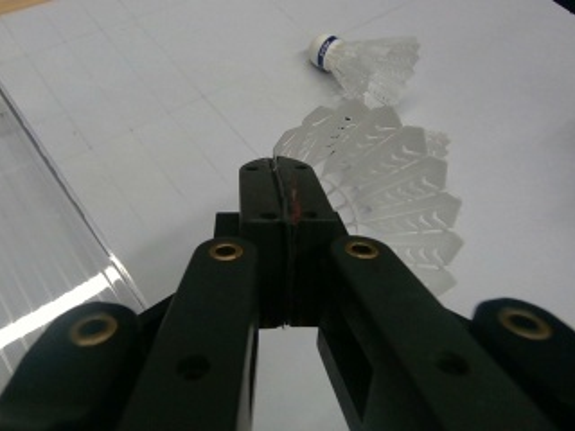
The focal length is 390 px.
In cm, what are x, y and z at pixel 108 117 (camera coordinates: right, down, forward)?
(-12.5, -6.8, 26.2)

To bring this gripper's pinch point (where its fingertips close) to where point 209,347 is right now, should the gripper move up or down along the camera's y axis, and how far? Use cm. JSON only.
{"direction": "down", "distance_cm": 2.4}

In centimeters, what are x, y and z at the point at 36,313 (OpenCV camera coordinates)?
(-13.2, 5.2, 19.3)

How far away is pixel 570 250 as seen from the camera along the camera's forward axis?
0.287 meters

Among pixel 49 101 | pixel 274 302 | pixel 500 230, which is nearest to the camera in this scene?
pixel 274 302

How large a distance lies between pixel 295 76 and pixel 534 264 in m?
0.219

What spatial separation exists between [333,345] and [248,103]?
0.795 feet

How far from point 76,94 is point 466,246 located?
290mm

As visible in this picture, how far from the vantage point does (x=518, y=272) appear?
270 millimetres

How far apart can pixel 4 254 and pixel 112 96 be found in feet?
0.430

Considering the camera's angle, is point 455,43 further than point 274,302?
Yes

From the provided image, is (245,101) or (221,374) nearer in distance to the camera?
(221,374)

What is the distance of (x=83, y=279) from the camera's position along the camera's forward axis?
20.7 cm

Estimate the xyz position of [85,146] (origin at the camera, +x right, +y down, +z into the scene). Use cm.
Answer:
(-13.4, -4.6, 24.7)

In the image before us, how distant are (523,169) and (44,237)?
1.118 feet

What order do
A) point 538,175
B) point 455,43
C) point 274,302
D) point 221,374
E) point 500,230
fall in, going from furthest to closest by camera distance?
point 455,43
point 538,175
point 500,230
point 274,302
point 221,374

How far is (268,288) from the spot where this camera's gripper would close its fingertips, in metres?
0.027

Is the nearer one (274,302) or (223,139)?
(274,302)

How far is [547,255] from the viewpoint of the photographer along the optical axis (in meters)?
0.281

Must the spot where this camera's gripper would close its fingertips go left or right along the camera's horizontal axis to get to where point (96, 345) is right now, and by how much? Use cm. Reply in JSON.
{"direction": "left", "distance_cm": 2.3}

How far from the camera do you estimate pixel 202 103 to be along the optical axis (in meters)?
0.284

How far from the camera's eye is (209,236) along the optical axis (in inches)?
9.27

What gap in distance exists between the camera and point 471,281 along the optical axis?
25.9 centimetres

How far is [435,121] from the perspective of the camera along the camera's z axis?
32.3 centimetres

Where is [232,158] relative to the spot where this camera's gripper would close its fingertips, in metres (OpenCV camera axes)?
(-0.033, -0.034, 0.158)

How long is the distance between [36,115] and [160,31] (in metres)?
0.123

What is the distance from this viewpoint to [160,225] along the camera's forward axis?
232 mm
